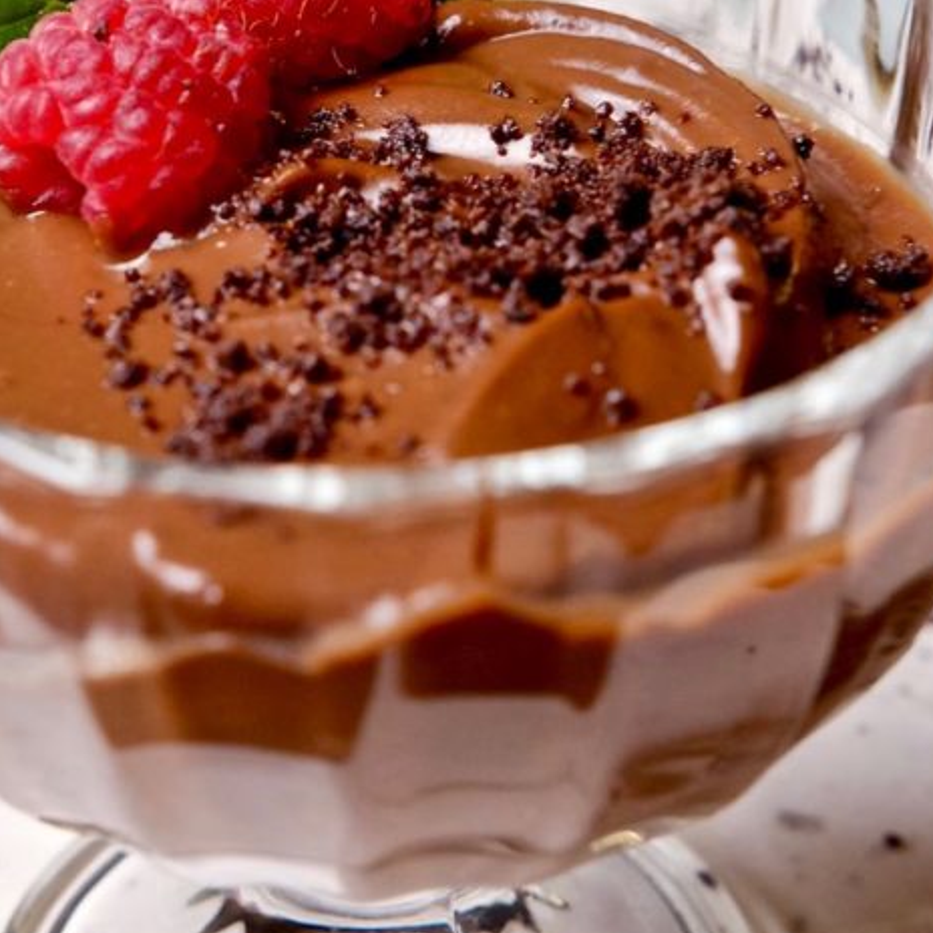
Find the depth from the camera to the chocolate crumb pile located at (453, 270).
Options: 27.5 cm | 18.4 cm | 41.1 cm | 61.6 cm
27.5 cm
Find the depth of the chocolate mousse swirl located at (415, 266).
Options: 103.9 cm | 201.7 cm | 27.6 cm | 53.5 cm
27.6 cm
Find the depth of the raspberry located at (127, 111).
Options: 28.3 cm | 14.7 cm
28.3 cm
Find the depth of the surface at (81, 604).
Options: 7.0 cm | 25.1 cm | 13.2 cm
25.1 cm
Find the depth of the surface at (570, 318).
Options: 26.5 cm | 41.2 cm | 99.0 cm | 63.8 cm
26.5 cm
